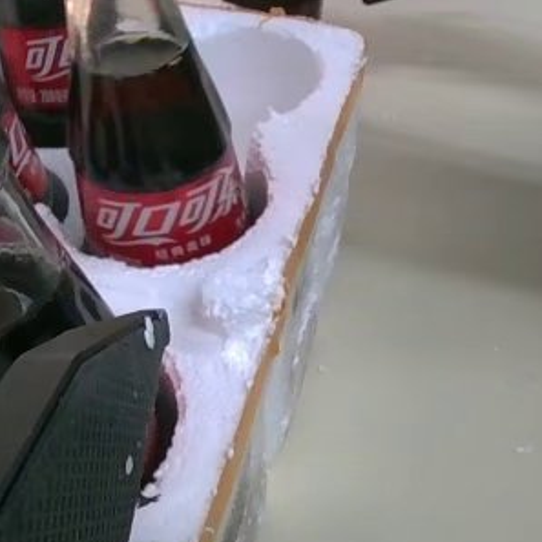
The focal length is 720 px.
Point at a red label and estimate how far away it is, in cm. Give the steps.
Location: (185, 223)
Edge pixels: (87, 228), (245, 199)
Size in the image = √((245 - 87)² + (228 - 199)²) = 161 px
True size ≈ 4.8 cm
Depth = focal length × true size / size in the image = 720 × 4.8 / 161 = 21.5 cm
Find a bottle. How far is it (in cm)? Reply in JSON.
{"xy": [159, 181], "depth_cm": 20.2}
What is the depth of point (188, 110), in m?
0.197
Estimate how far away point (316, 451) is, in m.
0.267
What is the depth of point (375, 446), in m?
0.270
